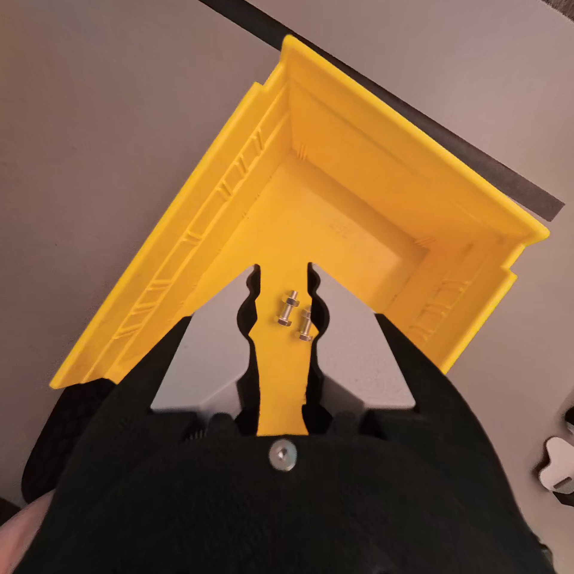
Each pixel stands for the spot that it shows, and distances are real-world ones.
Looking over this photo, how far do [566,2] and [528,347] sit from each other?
1488mm

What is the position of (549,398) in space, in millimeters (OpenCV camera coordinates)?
(295, 126, 271)

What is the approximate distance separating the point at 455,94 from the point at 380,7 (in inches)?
4.60

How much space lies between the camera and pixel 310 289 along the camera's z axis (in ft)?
0.44

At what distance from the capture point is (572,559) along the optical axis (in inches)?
12.27

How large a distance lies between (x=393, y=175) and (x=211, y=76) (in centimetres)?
21.4

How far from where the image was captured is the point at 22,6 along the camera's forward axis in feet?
0.80

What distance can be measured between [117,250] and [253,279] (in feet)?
0.71

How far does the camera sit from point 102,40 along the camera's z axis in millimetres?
246

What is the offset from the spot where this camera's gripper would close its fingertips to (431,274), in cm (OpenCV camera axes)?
(14.0, 0.1, 7.8)

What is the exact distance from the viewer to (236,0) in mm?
245

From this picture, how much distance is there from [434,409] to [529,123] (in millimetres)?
354

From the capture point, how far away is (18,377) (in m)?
0.27

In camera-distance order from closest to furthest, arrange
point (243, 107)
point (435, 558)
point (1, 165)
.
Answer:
point (435, 558) → point (243, 107) → point (1, 165)

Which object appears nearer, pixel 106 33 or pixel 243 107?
pixel 243 107

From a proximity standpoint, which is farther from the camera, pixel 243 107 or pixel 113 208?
pixel 113 208

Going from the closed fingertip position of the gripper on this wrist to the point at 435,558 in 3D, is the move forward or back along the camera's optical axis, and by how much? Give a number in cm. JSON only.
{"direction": "back", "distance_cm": 11.5}

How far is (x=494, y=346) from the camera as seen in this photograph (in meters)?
0.27

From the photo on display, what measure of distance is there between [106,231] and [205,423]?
276 millimetres

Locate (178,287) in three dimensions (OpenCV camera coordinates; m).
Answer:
(-0.101, 0.001, 0.225)

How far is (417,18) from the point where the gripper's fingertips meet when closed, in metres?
0.31

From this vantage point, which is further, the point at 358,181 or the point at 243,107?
the point at 358,181

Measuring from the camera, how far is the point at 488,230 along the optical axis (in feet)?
0.61

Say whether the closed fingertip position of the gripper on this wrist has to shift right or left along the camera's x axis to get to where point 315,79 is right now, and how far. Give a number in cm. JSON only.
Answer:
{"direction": "right", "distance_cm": 2.1}

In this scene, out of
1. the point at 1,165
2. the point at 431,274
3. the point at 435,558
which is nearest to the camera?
the point at 435,558

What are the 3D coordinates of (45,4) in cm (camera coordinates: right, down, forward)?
(-24.4, -28.5, 24.3)

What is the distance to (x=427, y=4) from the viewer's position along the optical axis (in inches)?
9.67
